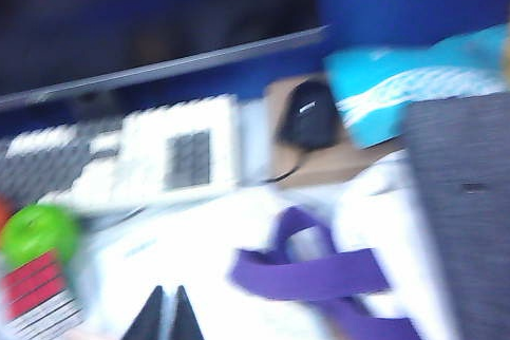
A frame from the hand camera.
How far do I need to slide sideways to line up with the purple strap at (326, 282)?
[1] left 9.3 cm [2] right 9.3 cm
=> [2]
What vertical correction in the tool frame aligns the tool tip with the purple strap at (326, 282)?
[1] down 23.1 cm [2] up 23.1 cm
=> [1]
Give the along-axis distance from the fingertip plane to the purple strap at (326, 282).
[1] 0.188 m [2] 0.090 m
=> [1]
